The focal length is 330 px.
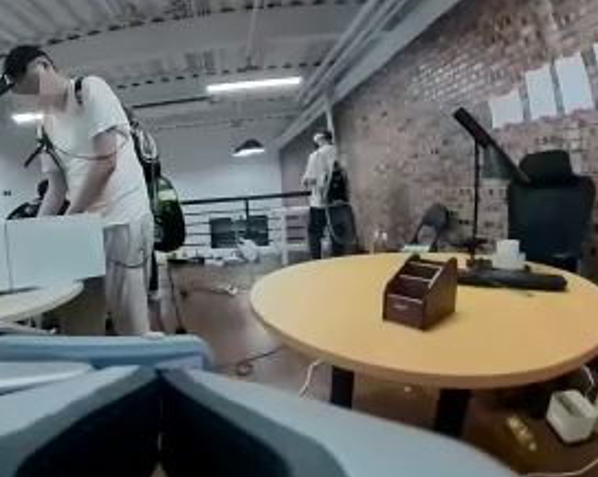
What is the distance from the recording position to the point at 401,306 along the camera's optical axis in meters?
0.763

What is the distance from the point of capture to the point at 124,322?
4.013ft

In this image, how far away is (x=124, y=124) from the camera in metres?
1.119

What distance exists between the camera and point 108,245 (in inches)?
45.81

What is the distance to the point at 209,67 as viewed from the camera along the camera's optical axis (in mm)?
4489

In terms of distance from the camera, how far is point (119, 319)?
1221 mm

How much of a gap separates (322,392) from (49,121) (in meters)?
1.910

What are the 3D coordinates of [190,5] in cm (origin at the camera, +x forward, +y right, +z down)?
(278.5, -92.6, -237.5)

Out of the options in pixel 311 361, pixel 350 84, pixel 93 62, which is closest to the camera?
pixel 311 361

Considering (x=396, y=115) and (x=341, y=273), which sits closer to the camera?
(x=341, y=273)

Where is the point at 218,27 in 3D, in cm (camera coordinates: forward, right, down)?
(308.4, -70.2, -224.5)

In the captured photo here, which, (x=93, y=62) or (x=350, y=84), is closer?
(x=93, y=62)

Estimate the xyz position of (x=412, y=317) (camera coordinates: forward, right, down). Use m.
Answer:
(0.747, 0.244, 0.166)

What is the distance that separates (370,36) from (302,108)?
2.162 metres

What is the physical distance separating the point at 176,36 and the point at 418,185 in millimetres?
2991

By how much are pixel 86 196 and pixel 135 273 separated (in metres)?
0.380

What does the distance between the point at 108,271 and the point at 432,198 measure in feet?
10.174

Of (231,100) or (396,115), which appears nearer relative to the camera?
(396,115)

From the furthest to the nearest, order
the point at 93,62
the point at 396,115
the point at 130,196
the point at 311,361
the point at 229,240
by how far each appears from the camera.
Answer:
the point at 229,240, the point at 396,115, the point at 93,62, the point at 311,361, the point at 130,196

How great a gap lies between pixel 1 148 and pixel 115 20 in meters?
2.971

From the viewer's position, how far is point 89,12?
7.759 feet

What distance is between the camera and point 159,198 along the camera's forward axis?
1537 mm

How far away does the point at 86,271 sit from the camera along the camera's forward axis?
1053 millimetres
